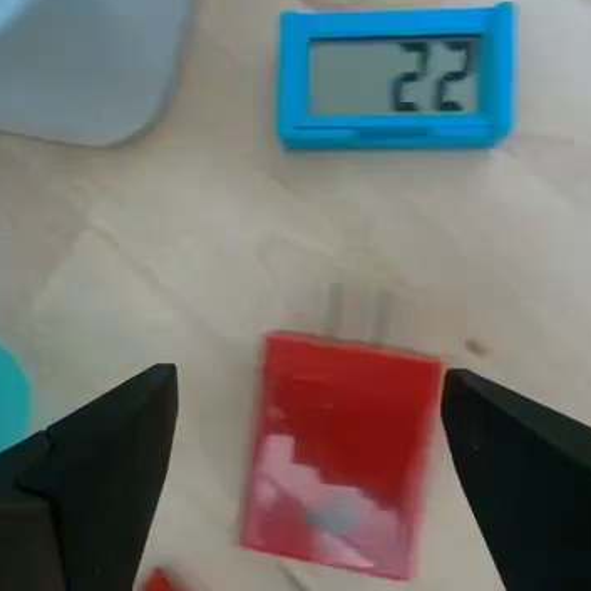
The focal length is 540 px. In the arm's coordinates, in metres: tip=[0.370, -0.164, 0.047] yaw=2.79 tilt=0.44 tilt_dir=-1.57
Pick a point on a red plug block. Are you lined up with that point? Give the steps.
Red plug block: at (350, 392)
Spot straight below the gripper: (314, 379)
Error right in the image: about 0.008 m
Error up in the image: about -0.002 m
Image right, in the arm's axes = (cos(yaw), sin(yaw)) = (cos(2.79), sin(2.79)) = (-0.939, 0.344)
Image up, in the arm's axes = (-sin(yaw), cos(yaw)) = (-0.344, -0.939)
Move = error right * image right + error up * image up = 0.008 * (-0.939, 0.344) + (-0.002) * (-0.344, -0.939) = (-0.007, 0.005) m
New position = tip + move = (0.370, -0.164) + (-0.007, 0.005) = (0.363, -0.159) m
Distance to move = sqrt((-0.007)^2 + 0.005^2) = 0.009 m
Lined up (within 0.02 m)? 0.009 < 0.02, so yes
